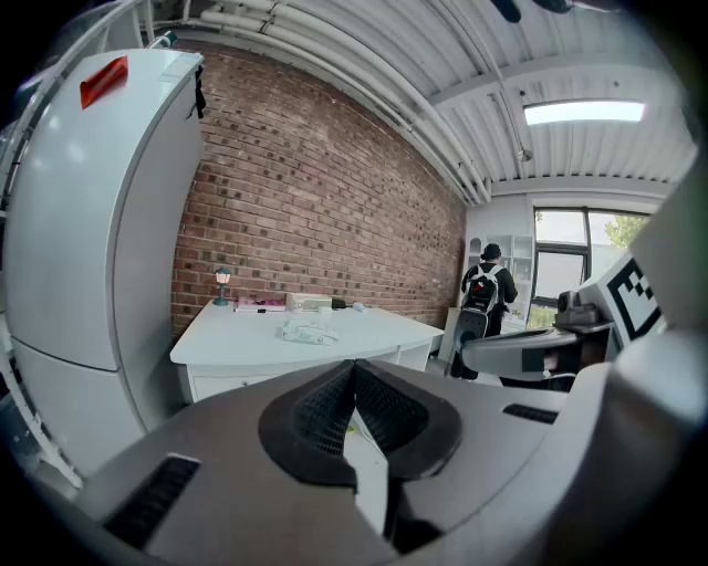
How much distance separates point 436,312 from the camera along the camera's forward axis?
7.278 feet

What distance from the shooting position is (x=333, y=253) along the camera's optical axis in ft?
3.776

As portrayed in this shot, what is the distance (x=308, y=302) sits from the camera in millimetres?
922

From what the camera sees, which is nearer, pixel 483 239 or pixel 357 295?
pixel 357 295

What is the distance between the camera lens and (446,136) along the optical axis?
4.397 ft

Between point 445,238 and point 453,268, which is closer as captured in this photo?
point 445,238

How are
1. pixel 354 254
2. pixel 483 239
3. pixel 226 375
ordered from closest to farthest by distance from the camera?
pixel 226 375
pixel 354 254
pixel 483 239

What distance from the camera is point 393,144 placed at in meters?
1.396

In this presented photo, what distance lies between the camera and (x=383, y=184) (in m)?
1.361

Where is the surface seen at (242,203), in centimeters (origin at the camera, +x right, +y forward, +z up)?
(-60.1, 76.9, 42.1)

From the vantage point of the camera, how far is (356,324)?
32.99 inches

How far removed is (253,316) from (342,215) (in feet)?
2.884

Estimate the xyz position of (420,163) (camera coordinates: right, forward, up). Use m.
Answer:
(0.823, 1.703, 1.434)

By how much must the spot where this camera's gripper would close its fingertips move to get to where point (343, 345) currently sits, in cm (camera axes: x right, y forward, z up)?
(-4.1, 44.8, -17.2)

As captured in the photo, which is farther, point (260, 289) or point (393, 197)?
point (393, 197)

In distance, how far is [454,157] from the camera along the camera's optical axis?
1653mm

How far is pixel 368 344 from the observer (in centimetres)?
59.9

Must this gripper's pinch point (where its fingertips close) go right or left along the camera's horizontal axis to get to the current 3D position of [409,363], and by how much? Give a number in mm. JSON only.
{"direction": "right", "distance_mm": 320}

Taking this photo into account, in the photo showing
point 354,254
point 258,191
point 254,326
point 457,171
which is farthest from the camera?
point 457,171

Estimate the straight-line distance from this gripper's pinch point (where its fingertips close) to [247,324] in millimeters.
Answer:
617

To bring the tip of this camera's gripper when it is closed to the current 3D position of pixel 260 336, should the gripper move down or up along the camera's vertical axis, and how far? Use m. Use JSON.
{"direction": "down", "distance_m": 0.131}

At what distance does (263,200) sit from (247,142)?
390mm

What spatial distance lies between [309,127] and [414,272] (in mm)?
1631

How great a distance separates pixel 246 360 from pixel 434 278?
2.174m

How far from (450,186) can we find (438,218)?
2.730ft

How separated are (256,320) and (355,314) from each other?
23.27 inches

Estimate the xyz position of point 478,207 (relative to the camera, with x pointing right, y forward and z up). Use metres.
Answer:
(2.300, 2.504, 1.355)
